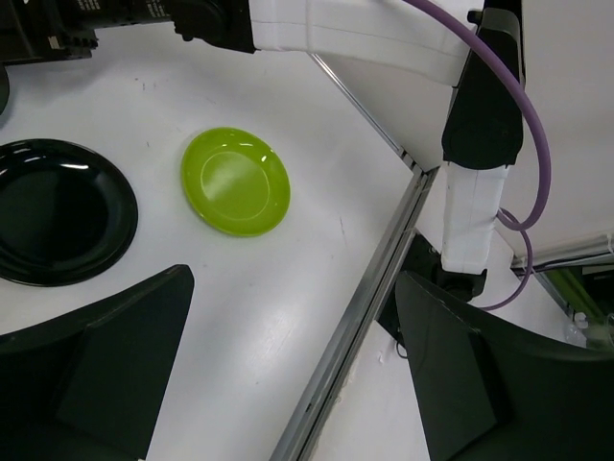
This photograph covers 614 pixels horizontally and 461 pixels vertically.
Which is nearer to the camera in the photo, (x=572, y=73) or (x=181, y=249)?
(x=181, y=249)

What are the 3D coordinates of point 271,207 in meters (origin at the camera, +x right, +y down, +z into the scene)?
(-0.048, -0.035, 0.513)

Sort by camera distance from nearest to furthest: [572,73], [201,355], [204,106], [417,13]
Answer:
1. [417,13]
2. [201,355]
3. [204,106]
4. [572,73]

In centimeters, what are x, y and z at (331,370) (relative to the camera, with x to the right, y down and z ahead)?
(3.2, 18.1, 50.1)

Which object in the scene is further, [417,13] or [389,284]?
[389,284]

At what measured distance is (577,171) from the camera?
25.82 inches

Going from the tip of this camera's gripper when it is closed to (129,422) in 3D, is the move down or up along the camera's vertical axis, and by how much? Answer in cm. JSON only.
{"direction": "down", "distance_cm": 3.4}

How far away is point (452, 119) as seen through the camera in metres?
0.305

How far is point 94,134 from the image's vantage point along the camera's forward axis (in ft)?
1.378

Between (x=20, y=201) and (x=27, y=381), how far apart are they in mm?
370

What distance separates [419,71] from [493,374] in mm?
287

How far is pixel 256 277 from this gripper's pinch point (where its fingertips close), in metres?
0.338

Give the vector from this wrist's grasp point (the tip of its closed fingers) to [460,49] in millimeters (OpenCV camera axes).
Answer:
(120, -154, 129)

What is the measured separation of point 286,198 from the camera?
52.5 cm

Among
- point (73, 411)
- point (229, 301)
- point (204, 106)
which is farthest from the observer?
point (204, 106)

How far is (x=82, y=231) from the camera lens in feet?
1.237

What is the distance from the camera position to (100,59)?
1.471ft

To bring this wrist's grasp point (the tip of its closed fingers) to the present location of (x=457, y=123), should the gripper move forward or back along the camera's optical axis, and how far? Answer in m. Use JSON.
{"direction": "forward", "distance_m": 0.157}

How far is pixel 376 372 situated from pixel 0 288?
44.8 centimetres

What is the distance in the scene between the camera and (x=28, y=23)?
321 mm

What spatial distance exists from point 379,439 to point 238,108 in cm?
49.9

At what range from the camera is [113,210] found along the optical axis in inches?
15.64

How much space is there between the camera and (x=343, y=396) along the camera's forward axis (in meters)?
0.492

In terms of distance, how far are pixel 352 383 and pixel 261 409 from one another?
0.440ft

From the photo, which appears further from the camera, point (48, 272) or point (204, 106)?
point (204, 106)

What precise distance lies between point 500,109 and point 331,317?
0.339 meters

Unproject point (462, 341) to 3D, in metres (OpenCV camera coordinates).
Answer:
(0.035, 0.024, 0.084)
